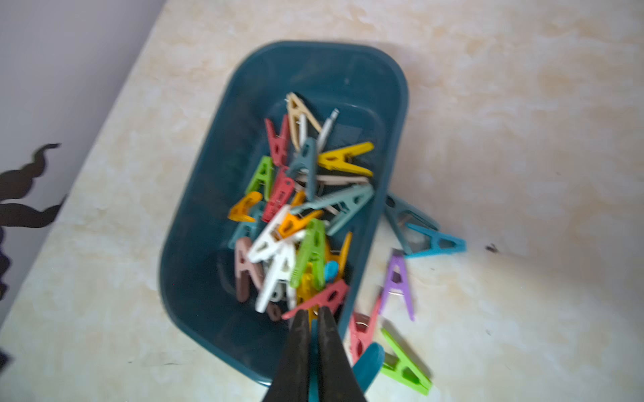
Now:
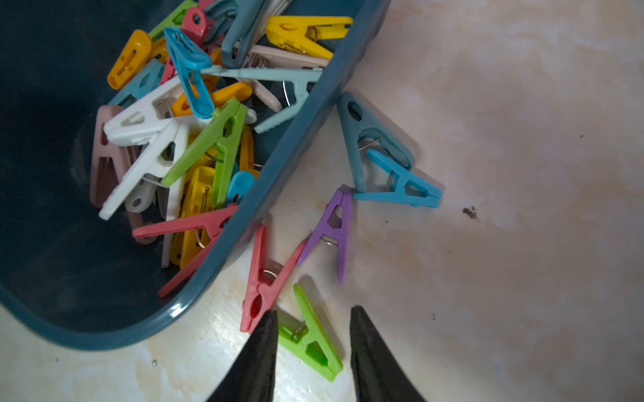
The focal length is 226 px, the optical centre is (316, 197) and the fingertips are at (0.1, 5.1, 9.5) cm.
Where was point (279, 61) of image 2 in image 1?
[332, 182]
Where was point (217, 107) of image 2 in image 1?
[306, 228]
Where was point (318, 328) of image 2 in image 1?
[406, 357]
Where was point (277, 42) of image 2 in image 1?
[326, 169]
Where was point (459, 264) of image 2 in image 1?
[495, 288]
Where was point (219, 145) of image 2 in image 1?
[314, 252]
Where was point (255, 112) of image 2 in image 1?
[327, 222]
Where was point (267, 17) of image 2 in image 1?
[317, 157]
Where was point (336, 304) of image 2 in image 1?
[414, 337]
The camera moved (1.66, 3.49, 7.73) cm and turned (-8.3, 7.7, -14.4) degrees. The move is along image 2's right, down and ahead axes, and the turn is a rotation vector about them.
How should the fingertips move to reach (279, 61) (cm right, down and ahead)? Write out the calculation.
In image 1: (332, 182)
Lens distortion: small, but non-square pixels can throw off triangulation
Depth ≈ 14.4 cm
Right of the camera ≈ -2.3 cm
Down from the camera ≈ -8.1 cm
From the fingertips = (right, down, depth) − fingertips = (-2.3, -8.1, 14.4) − (0.1, 5.1, 9.5) = (-2.4, -13.2, 4.9) cm
Between the fingers? no
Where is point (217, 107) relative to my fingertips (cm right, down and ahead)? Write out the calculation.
In image 1: (306, 228)
Lens distortion: small, but non-square pixels can throw off triangulation
Depth ≈ 12.8 cm
Right of the camera ≈ -5.6 cm
Down from the camera ≈ -4.8 cm
From the fingertips = (right, down, depth) − fingertips = (-5.6, -4.8, 12.8) − (0.1, 5.1, 9.5) = (-5.7, -9.9, 3.3) cm
Between the fingers? no
